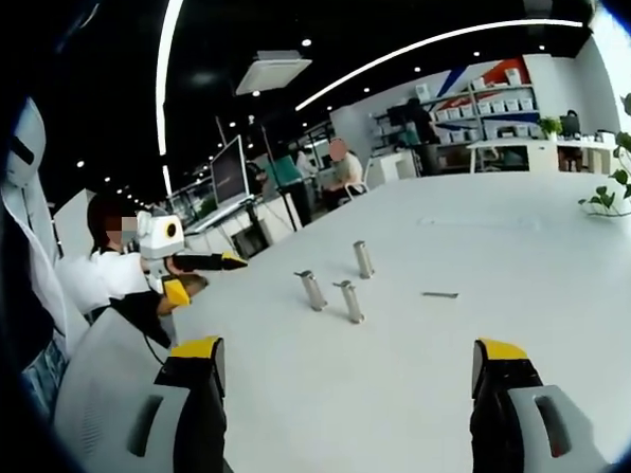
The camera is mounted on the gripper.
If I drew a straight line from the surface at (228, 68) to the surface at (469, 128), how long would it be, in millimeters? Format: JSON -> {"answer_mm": 4966}
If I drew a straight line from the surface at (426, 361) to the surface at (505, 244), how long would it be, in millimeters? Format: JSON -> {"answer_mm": 276}
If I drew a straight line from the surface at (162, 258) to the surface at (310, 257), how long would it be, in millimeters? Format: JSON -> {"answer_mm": 347}
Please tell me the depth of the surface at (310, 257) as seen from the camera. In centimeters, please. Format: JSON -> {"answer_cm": 55.3}
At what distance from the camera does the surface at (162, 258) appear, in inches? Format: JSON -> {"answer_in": 11.9}
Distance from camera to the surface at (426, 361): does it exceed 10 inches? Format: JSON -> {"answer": false}
